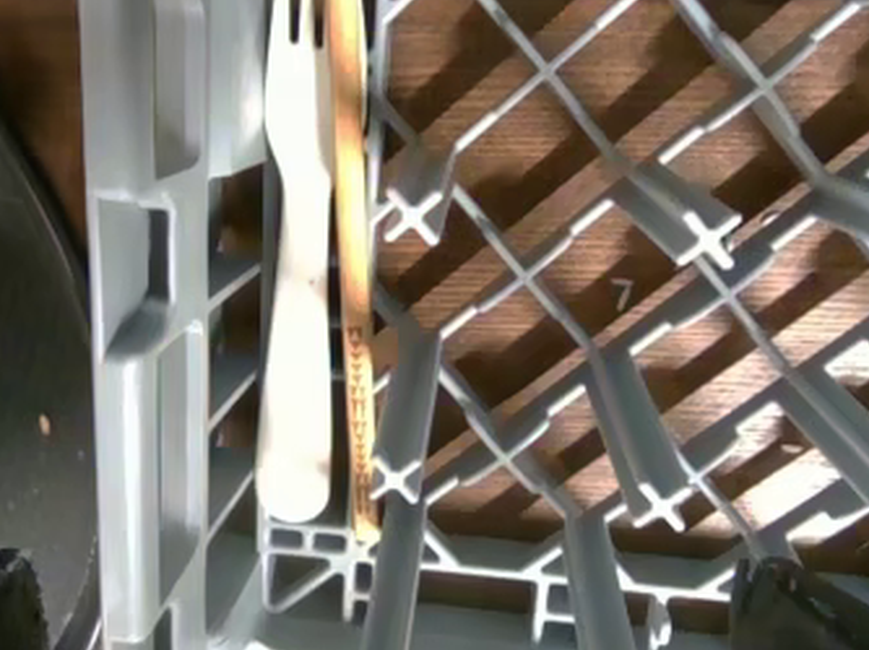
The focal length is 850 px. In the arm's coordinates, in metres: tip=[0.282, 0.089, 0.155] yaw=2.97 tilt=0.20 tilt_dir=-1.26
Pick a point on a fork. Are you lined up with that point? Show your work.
Fork: pixel (297, 422)
Going straight down, the gripper lands at: (446, 268)
Error right in the image: about -0.042 m
Error up in the image: about -0.042 m
Image right, in the arm's axes = (cos(yaw), sin(yaw)) = (cos(2.97), sin(2.97)) = (-0.985, 0.171)
Image up, in the arm's axes = (-sin(yaw), cos(yaw)) = (-0.171, -0.985)
Move = error right * image right + error up * image up = -0.042 * (-0.985, 0.171) + (-0.042) * (-0.171, -0.985) = (0.049, 0.034) m
New position = tip + move = (0.282, 0.089) + (0.049, 0.034) = (0.331, 0.123) m
Distance to move = sqrt(0.049^2 + 0.034^2) = 0.060 m
Lined up (within 0.02 m)? 0.060 >= 0.02, so no
